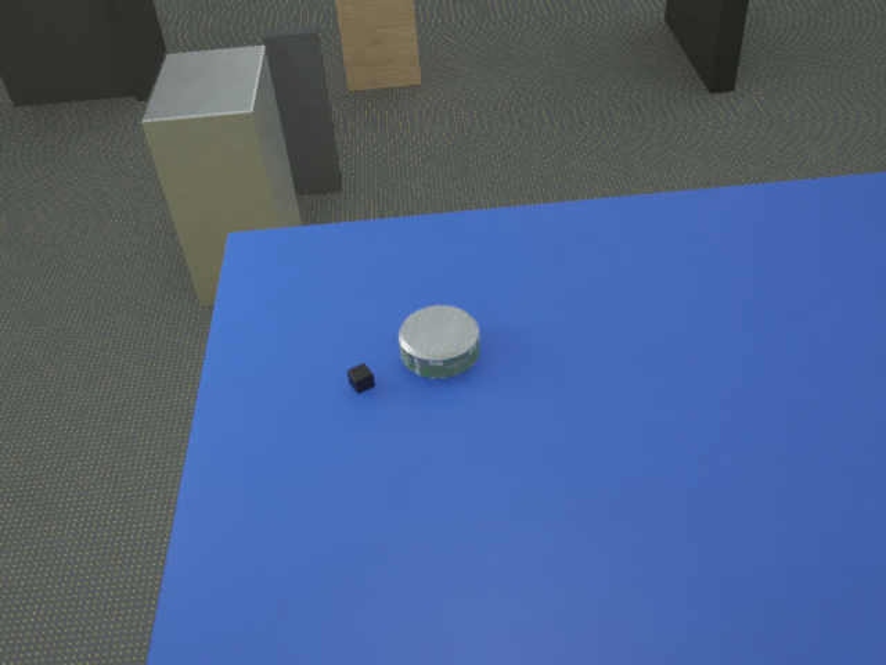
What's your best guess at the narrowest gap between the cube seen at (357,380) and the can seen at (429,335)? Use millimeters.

39

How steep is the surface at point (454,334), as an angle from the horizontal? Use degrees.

0

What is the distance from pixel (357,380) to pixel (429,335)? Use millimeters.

88

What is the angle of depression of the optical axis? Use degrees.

42

